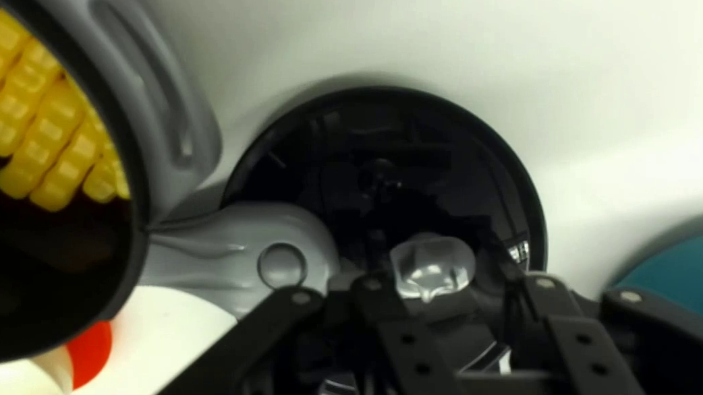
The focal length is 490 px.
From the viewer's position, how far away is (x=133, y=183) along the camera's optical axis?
4.25 inches

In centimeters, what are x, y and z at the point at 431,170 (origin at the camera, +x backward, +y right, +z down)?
(-18.8, 3.0, -1.0)

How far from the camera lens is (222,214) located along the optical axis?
0.585 ft

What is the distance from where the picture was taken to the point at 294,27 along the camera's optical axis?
0.17m

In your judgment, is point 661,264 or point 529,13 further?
point 661,264

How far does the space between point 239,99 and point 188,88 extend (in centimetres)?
7.9

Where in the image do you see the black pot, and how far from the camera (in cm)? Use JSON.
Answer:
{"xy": [15, 280], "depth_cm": 17.5}

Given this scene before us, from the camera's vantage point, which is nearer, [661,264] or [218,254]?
[218,254]

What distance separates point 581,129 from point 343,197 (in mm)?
97

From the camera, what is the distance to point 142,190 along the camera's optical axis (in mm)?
110

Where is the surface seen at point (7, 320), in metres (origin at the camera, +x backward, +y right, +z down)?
(-0.152, -0.108, 0.039)

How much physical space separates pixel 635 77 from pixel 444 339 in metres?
0.13

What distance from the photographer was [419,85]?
0.604 ft

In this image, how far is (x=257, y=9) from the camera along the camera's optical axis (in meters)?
0.17

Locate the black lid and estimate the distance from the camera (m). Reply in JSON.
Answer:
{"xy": [366, 152], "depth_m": 0.186}

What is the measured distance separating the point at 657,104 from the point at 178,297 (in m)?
0.22

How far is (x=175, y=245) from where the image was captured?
0.17 meters

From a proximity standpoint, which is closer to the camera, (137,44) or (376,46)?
(137,44)

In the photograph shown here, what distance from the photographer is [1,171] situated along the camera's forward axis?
175mm
